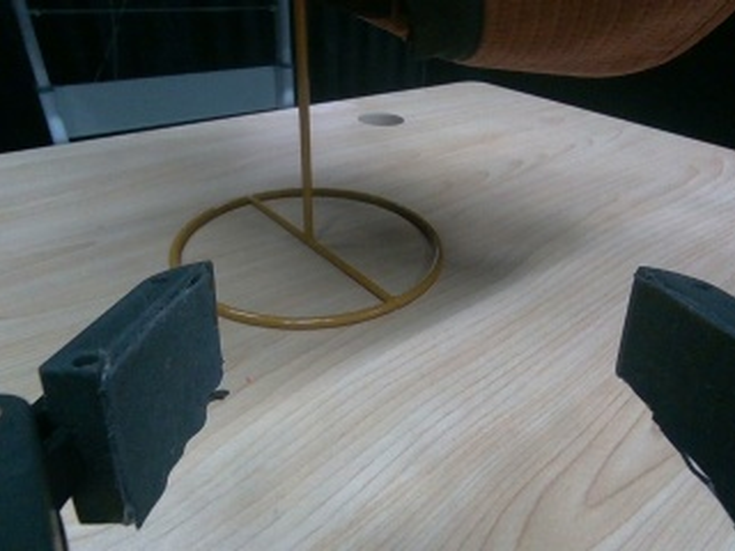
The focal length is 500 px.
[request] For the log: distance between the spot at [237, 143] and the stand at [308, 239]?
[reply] approx. 20.8 centimetres
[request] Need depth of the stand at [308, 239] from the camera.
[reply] approx. 30.5 centimetres
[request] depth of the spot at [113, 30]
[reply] approx. 161.5 centimetres
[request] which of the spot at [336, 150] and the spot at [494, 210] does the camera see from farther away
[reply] the spot at [336, 150]
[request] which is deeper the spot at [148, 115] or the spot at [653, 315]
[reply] the spot at [148, 115]
